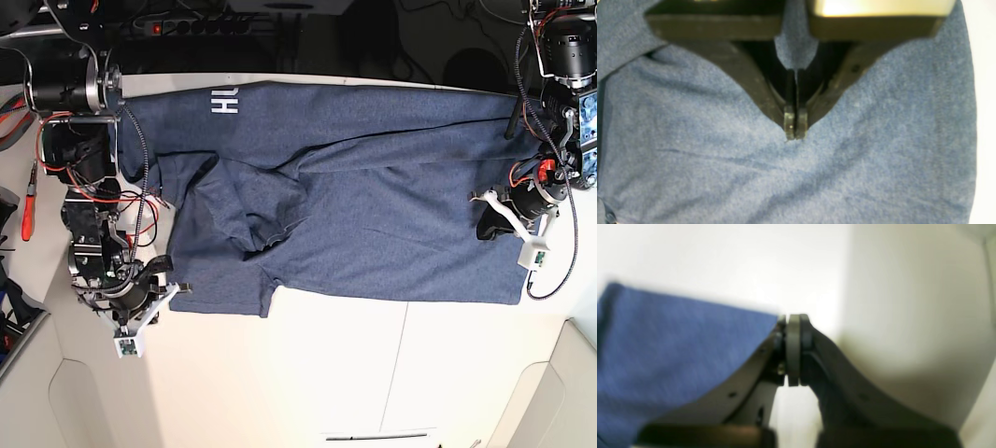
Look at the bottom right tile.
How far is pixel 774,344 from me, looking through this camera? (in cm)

8.9cm

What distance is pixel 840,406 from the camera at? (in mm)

64mm

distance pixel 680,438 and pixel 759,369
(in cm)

3.7cm

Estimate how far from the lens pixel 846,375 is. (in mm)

69mm

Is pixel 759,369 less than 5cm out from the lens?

no

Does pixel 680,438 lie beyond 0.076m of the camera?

no

